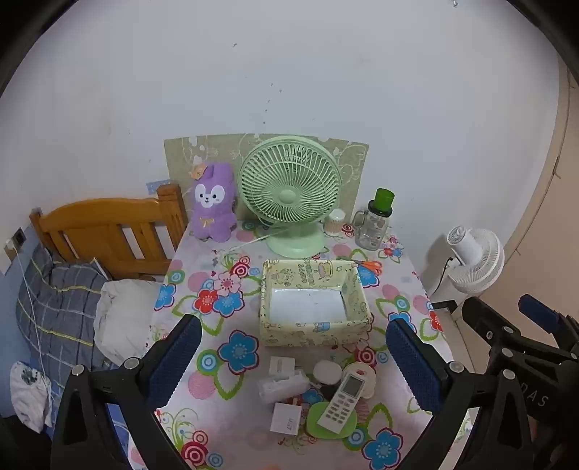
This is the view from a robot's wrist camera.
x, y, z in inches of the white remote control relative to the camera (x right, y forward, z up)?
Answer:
(3.5, 12.3, -10.3)
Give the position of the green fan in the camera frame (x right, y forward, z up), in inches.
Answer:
(-0.3, 15.9, 5.4)
